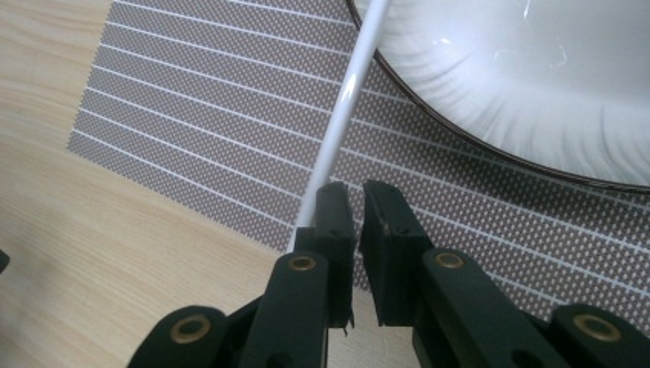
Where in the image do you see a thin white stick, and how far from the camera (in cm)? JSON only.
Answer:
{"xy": [345, 100], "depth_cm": 9.8}

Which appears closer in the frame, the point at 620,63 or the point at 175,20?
the point at 620,63

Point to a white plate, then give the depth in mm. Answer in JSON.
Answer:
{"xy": [538, 92], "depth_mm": 110}

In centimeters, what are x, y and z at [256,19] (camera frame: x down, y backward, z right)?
(-7.8, -15.6, -3.2)

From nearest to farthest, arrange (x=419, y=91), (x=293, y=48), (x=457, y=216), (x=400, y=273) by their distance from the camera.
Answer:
(x=400, y=273) < (x=419, y=91) < (x=457, y=216) < (x=293, y=48)

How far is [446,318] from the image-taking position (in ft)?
0.19

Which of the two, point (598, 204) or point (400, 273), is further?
point (598, 204)

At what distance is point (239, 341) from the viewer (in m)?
0.06

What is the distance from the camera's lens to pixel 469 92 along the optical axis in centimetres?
11.1

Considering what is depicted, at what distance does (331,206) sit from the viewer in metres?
0.09

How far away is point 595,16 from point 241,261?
0.16m

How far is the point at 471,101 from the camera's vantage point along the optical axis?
108mm

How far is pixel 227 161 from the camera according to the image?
0.515 feet

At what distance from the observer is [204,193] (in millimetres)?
160

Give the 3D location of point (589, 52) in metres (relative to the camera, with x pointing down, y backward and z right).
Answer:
(-0.043, -0.107, 0.086)

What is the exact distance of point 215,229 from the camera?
0.516 ft

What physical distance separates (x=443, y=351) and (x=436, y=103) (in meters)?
0.07

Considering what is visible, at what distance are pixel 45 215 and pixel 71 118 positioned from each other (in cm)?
5.9

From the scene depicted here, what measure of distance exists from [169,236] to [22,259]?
0.367 feet
